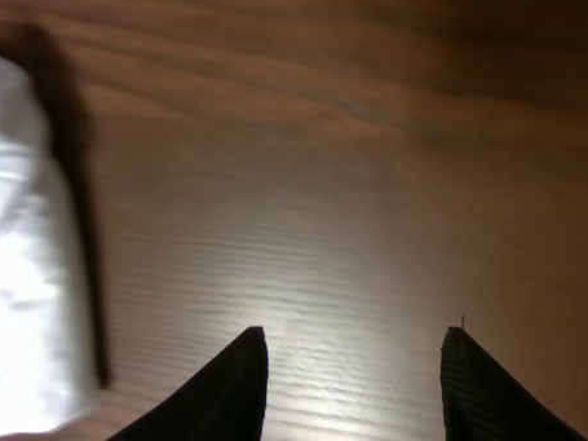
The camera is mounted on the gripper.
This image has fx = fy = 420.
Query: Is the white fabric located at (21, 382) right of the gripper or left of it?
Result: Left.
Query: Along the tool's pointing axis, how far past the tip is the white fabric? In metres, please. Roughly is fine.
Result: 0.09 m.
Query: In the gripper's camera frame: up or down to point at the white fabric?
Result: Down.
